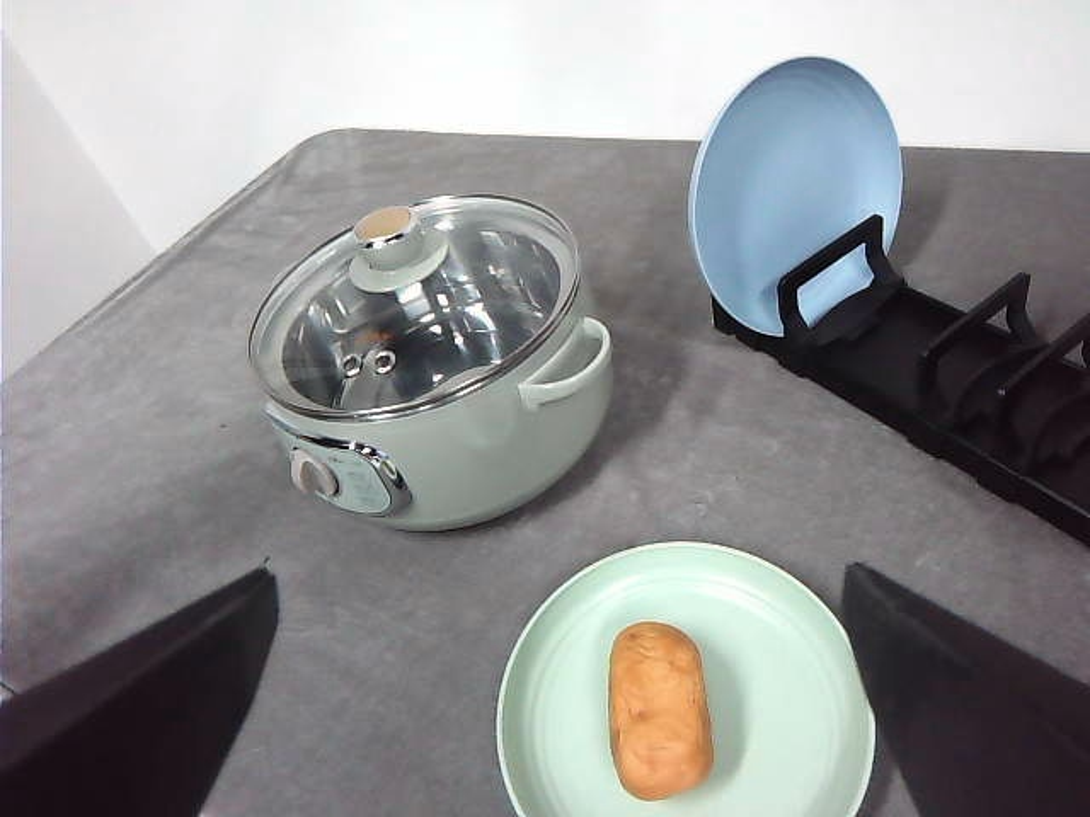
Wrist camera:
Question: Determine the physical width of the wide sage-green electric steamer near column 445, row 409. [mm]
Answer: Around 220 millimeters across.

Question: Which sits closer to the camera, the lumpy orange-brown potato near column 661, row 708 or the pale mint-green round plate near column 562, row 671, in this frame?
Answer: That's the lumpy orange-brown potato.

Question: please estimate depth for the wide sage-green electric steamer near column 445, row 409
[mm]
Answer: Close to 464 millimeters.

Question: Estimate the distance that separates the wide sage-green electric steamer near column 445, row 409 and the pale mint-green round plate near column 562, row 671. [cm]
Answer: Roughly 17.1 centimeters.

